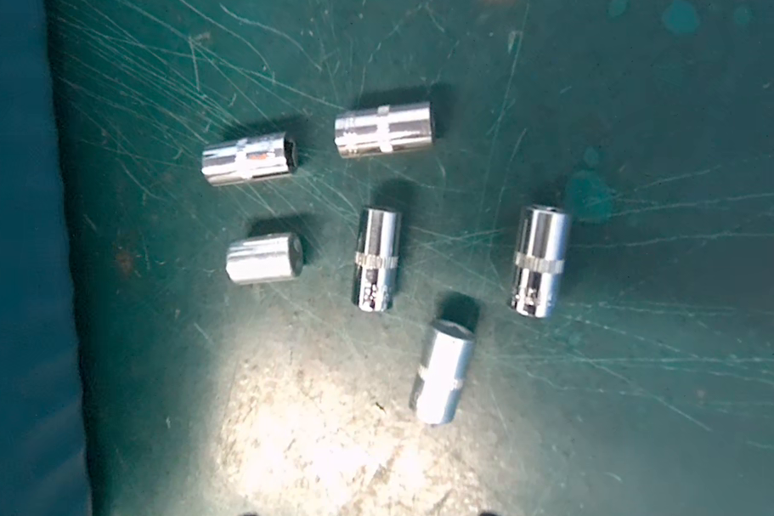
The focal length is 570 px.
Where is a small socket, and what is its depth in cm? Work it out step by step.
Position in the image: (380, 223)
Edge pixels: (374, 312), (379, 209)
Apparent span = √((379 − 374)² + (312 − 209)²) = 103 px
True span ≈ 2.7 cm
Distance = focal length × true span ÷ apparent span = 570 × 2.7 ÷ 103 = 14.9 cm
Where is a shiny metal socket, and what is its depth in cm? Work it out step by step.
Position in the image: (544, 227)
Edge pixels: (531, 316), (547, 207)
Apparent span = √((547 − 531)² + (316 − 207)²) = 110 px
True span ≈ 2.7 cm
Distance = focal length × true span ÷ apparent span = 570 × 2.7 ÷ 110 = 14.0 cm
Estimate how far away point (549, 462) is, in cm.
16.0
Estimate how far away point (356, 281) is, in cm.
16.0
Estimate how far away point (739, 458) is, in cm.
14.8
